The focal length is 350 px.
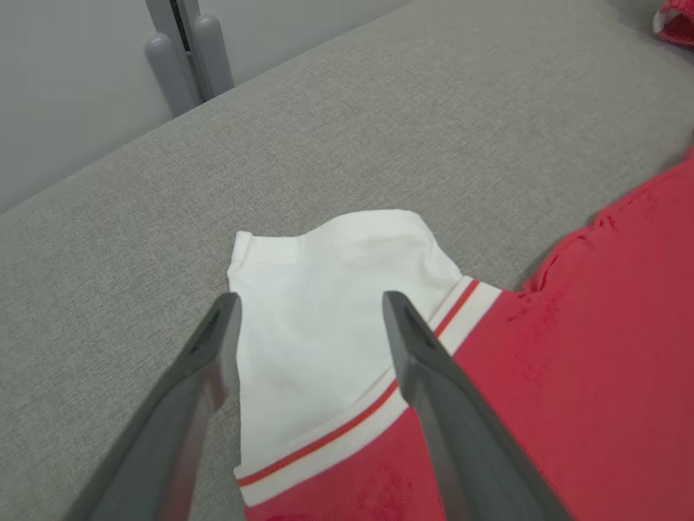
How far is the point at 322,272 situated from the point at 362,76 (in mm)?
175

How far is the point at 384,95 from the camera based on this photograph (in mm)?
268

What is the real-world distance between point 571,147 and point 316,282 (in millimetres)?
201

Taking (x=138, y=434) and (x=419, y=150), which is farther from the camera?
(x=419, y=150)

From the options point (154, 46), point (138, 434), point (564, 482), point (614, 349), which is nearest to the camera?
point (138, 434)

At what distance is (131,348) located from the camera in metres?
0.176

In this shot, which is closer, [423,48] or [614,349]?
[614,349]

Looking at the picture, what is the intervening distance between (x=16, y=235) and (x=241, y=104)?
0.589ft

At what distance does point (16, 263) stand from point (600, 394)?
0.335m

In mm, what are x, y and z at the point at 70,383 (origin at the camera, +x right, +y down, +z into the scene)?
(-143, 64, 167)

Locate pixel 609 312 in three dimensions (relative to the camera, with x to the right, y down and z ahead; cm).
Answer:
(14.1, 2.8, 19.4)

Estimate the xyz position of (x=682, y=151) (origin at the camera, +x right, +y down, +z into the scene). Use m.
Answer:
(0.239, -0.078, 0.259)

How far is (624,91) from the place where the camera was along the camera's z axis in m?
0.282

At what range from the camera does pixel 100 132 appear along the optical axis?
49.9 cm

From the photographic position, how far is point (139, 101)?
1.659 ft

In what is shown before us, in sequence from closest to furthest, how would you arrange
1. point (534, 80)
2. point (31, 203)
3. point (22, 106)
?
point (31, 203) → point (534, 80) → point (22, 106)

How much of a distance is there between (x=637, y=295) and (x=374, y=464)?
0.561 feet

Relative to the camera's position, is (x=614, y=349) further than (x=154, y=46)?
No

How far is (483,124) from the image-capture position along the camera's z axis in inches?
10.06

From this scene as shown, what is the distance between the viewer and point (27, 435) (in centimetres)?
15.5

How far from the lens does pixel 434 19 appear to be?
1.066 feet

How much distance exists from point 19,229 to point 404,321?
26.2cm

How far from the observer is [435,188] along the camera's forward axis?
22.8 cm
